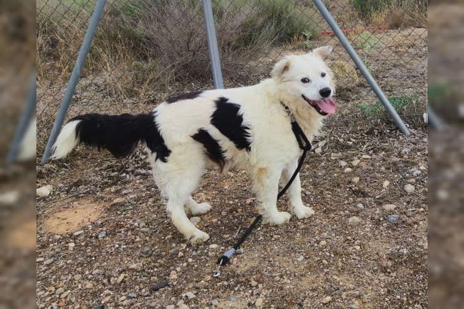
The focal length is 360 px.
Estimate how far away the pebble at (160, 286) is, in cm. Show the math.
Edges: (151, 289), (168, 282)
True span ≈ 12.4 cm
Span in the image = √((168 - 151)² + (289 - 282)²) = 18 px
Distance from the camera = focal length · true span / span in the image = 360 · 12.4 / 18 = 248.0 cm
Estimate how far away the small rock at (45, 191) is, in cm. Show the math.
Edges: (36, 193), (52, 189)
True span ≈ 17.7 cm
Span in the image = √((52 - 36)² + (193 - 189)²) = 16 px
Distance from the camera = focal length · true span / span in the image = 360 · 17.7 / 16 = 398.2 cm
